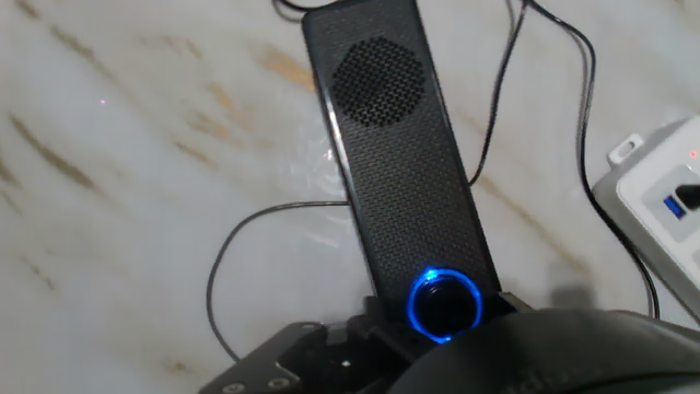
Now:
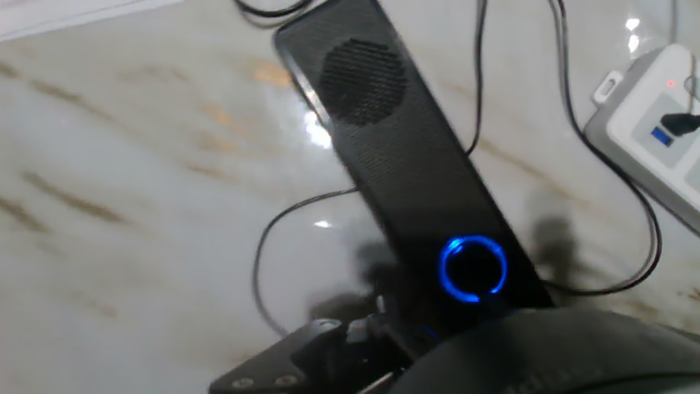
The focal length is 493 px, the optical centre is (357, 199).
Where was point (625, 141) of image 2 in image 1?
[633, 205]
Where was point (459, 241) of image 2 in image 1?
[437, 272]
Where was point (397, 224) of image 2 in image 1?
[377, 241]
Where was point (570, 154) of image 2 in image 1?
[574, 211]
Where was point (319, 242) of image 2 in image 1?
[290, 252]
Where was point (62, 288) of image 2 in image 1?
[18, 244]
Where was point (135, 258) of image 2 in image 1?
[99, 228]
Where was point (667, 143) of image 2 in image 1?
[679, 216]
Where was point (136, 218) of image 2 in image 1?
[111, 186]
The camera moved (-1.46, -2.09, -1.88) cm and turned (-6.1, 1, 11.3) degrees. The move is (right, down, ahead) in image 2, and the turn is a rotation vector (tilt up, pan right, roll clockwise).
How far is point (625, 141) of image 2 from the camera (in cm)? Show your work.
In image 1: (633, 205)
Lens distortion: small
Without the rotation = (633, 205) rotated by (6.1, -1, -11.3) degrees = (615, 99)
Parallax in y = 99 - 141 = -42 px
Pixels from centre = 99 - 199 = -100 px
Depth = (focal length · move down - pixels from centre · move ahead) / parallax = (493 · (-2.09) - (-100) · (-1.88)) / (-42) = (-1030.37 - 188) / (-42) = -1218.37 / (-42) = 29.0 cm
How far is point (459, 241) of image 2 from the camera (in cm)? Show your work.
In image 1: (437, 272)
Lens distortion: small
Without the rotation = (437, 272) rotated by (6.1, -1, -11.3) degrees = (435, 203)
Parallax in y = 203 - 241 = -38 px
Pixels from centre = 203 - 199 = 4 px
Depth = (focal length · move down - pixels from centre · move ahead) / parallax = (493 · (-2.09) - 4 · (-1.88)) / (-38) = (-1030.37 - (-7.52)) / (-38) = -1022.85 / (-38) = 26.9 cm
